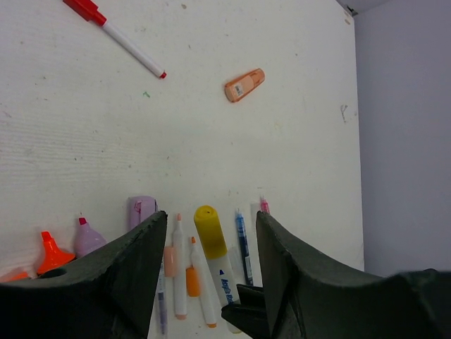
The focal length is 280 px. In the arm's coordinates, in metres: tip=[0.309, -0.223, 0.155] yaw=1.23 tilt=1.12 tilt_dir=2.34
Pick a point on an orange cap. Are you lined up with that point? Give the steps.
Orange cap: at (57, 258)
Where the gripper would land if it went straight down: (111, 208)
Error right in the image ≈ -0.045 m
Error up in the image ≈ -0.036 m
Image right, in the arm's axes = (cos(yaw), sin(yaw)) = (cos(1.23), sin(1.23)) = (0.334, 0.942)
Image up, in the arm's axes = (-sin(yaw), cos(yaw)) = (-0.942, 0.334)
Move = error right × image right + error up × image up = -0.045 × (0.334, 0.942) + (-0.036) × (-0.942, 0.334) = (0.019, -0.054) m
Goal = tip + move = (0.309, -0.223) + (0.019, -0.054) = (0.328, -0.277) m
Distance to move = √(0.019² + (-0.054)²) = 0.057 m
Lined up (within 0.02 m)? 0.057 ≥ 0.02, so no
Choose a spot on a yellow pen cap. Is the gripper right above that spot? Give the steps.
Yellow pen cap: at (208, 229)
Where the gripper would land if it went straight down: (111, 208)
Error right in the image ≈ -0.007 m (as if seen from straight overhead; perspective puts the point's pixel right of the landing spot)
Error up in the image ≈ -0.006 m
Image right, in the arm's axes = (cos(yaw), sin(yaw)) = (cos(1.23), sin(1.23)) = (0.334, 0.942)
Image up, in the arm's axes = (-sin(yaw), cos(yaw)) = (-0.942, 0.334)
Move = error right × image right + error up × image up = -0.007 × (0.334, 0.942) + (-0.006) × (-0.942, 0.334) = (0.003, -0.009) m
Goal = tip + move = (0.309, -0.223) + (0.003, -0.009) = (0.312, -0.232) m
Distance to move = √(0.003² + (-0.009)²) = 0.009 m
Lined up (within 0.02 m)? 0.009 < 0.02, so yes
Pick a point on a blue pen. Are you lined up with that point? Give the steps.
Blue pen: at (238, 217)
Where the gripper would land if it went straight down: (111, 208)
Error right in the image ≈ 0.168 m
Error up in the image ≈ -0.016 m
Image right, in the arm's axes = (cos(yaw), sin(yaw)) = (cos(1.23), sin(1.23)) = (0.334, 0.942)
Image up, in the arm's axes = (-sin(yaw), cos(yaw)) = (-0.942, 0.334)
Move = error right × image right + error up × image up = 0.168 × (0.334, 0.942) + (-0.016) × (-0.942, 0.334) = (0.071, 0.153) m
Goal = tip + move = (0.309, -0.223) + (0.071, 0.153) = (0.380, -0.070) m
Distance to move = √(0.071² + 0.153²) = 0.169 m
Lined up (within 0.02 m)? 0.169 ≥ 0.02, so no
